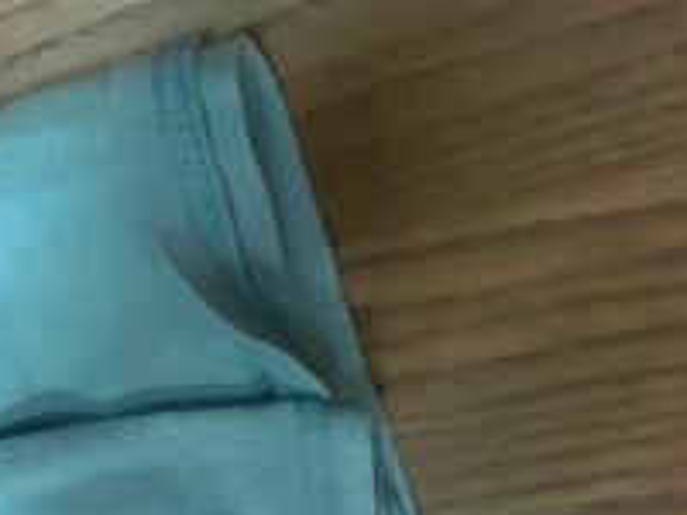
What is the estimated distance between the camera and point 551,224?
0.244 m

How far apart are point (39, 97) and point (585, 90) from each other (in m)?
0.110

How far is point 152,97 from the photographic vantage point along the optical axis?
0.757 feet

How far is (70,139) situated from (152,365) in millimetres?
53

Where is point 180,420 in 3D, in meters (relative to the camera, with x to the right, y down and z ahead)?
(-0.037, 0.036, 0.245)

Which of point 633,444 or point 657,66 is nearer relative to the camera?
point 657,66

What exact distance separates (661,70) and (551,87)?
2.1 cm

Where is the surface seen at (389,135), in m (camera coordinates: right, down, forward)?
(0.008, -0.024, 0.237)

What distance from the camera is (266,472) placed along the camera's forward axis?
0.795 feet

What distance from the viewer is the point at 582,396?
25.5 cm

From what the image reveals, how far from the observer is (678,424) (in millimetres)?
258

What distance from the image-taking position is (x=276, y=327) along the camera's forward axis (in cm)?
24.1

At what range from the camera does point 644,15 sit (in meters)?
0.235

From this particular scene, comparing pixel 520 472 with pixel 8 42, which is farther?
pixel 520 472

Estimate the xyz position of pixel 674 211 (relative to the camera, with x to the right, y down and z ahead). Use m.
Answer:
(0.066, -0.008, 0.245)

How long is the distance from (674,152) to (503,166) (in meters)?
0.034

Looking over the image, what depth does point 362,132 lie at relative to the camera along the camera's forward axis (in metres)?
0.237

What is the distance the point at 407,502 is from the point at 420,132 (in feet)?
0.273

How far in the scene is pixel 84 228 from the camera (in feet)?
0.777

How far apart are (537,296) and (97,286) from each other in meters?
0.094
